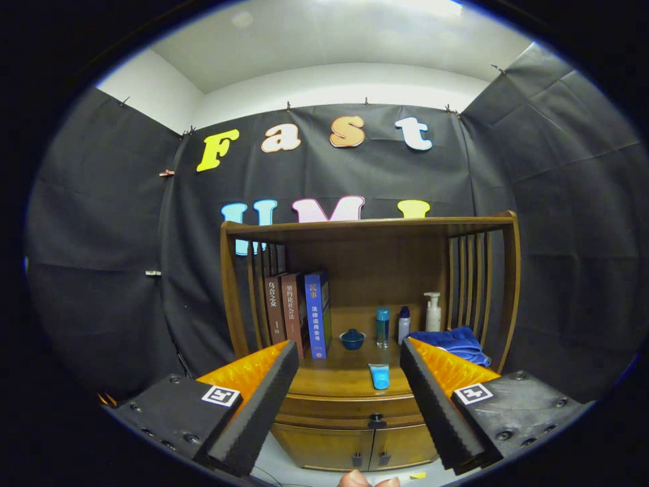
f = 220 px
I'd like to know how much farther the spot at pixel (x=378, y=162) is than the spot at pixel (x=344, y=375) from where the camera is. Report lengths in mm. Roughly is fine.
642 mm
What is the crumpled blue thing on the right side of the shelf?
A piece of blue cloth
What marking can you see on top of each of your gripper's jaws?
Each jaw has a square black-and-white marker on it.
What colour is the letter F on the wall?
The letter F is yellow.
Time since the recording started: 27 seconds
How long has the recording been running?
The recording has been running for 27 seconds.
